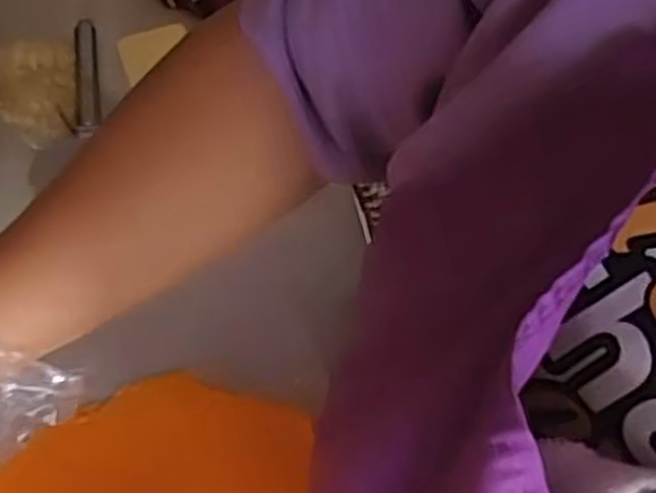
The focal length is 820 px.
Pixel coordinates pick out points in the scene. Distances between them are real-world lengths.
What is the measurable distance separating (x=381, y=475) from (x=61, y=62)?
0.516 m

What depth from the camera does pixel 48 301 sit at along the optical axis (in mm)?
341

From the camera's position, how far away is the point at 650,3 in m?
0.189

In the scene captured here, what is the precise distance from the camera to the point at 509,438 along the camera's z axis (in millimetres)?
163

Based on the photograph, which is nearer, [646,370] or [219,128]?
[646,370]

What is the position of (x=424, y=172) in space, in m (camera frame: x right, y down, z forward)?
(0.027, -0.022, 0.250)

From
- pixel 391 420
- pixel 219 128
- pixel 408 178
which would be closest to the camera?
pixel 391 420

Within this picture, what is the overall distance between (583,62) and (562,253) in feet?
0.151

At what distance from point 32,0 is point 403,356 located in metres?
0.597

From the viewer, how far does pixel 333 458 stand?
261mm

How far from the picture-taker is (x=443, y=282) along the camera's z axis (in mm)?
231

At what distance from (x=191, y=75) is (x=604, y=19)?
0.674ft

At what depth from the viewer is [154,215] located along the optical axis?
35.6 centimetres

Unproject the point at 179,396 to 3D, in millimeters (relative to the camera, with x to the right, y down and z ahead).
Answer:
(-94, 93, 513)

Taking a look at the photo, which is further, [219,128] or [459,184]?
[219,128]

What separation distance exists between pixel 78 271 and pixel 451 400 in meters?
0.198

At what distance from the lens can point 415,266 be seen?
247 mm

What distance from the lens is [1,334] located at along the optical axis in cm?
33.0

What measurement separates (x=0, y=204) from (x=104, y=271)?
254 mm

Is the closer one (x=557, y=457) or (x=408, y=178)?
(x=557, y=457)

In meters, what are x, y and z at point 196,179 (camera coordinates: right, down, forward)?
(-0.059, -0.030, 0.357)

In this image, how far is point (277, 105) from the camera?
14.15 inches

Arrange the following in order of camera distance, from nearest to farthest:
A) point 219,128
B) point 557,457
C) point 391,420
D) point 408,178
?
point 557,457 → point 391,420 → point 408,178 → point 219,128
